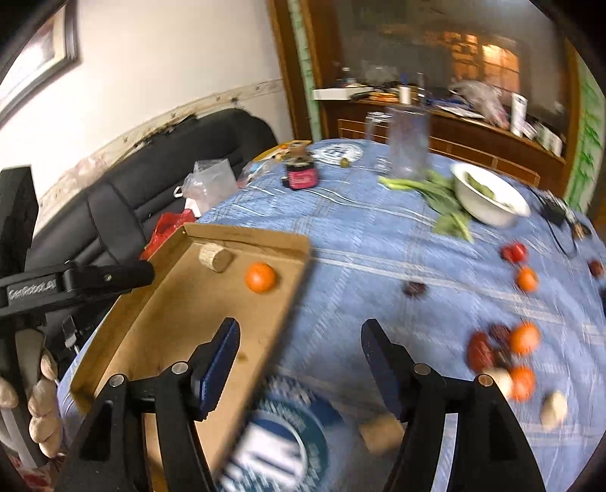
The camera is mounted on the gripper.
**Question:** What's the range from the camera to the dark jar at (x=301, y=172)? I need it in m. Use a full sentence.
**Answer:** Along the camera's viewing axis, the dark jar at (x=301, y=172) is 0.392 metres out.

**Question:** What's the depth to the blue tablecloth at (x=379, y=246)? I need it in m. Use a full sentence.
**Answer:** In this image, the depth of the blue tablecloth at (x=379, y=246) is roughly 0.281 metres.

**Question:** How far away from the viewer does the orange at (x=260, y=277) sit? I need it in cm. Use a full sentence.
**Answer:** In camera coordinates, the orange at (x=260, y=277) has a depth of 24.3 centimetres.

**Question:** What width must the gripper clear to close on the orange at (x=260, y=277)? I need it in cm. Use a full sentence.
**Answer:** In reality, the orange at (x=260, y=277) is 3.5 centimetres wide.

